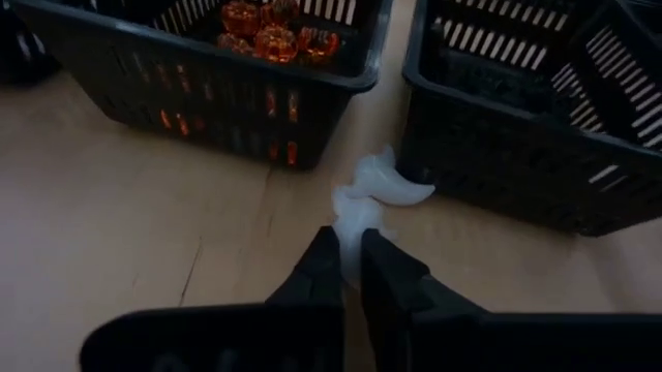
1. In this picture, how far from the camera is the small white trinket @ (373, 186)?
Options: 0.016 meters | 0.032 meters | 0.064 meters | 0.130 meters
0.130 meters
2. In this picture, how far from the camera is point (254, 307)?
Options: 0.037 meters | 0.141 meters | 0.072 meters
0.037 meters
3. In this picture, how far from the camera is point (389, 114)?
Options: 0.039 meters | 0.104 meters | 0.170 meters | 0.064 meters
0.170 meters
